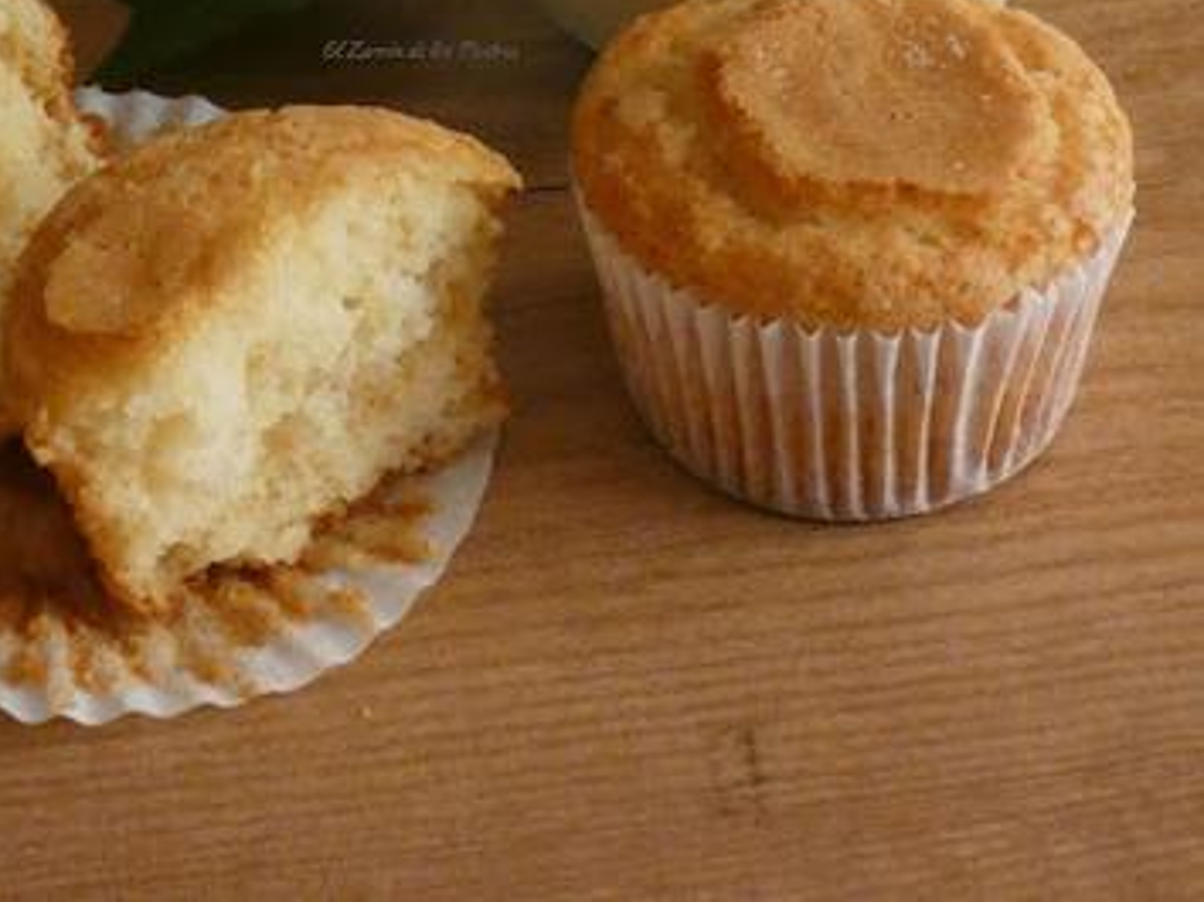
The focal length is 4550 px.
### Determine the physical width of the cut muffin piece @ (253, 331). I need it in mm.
about 72 mm

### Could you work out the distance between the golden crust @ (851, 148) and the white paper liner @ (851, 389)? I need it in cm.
about 3.2 cm

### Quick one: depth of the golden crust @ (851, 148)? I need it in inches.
about 23.7 in

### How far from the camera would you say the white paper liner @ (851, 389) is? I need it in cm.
about 59.7 cm

